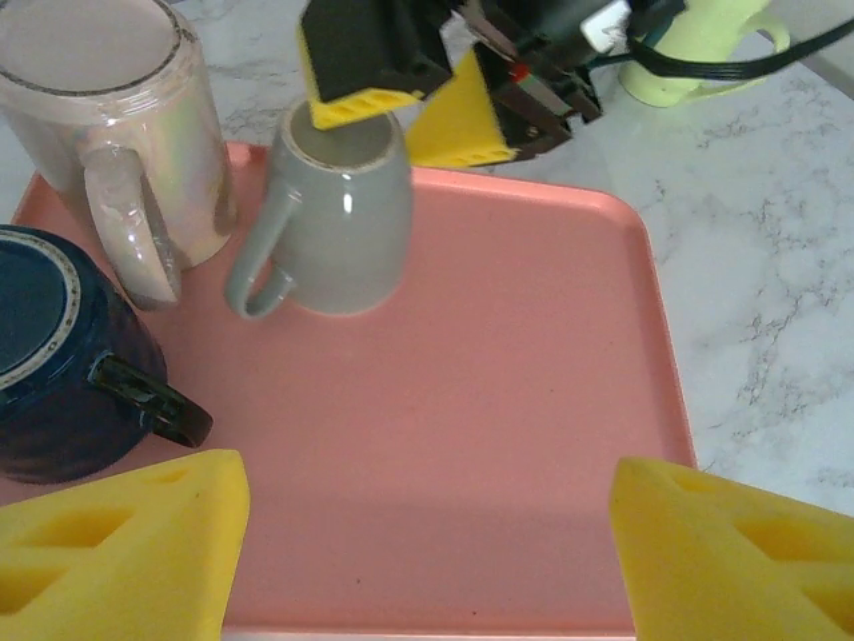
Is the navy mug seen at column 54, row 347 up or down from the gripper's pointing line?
down
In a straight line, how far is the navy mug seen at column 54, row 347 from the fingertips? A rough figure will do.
about 159 mm
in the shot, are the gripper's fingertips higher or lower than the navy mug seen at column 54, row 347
lower
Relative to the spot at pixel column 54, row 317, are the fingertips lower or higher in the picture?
lower
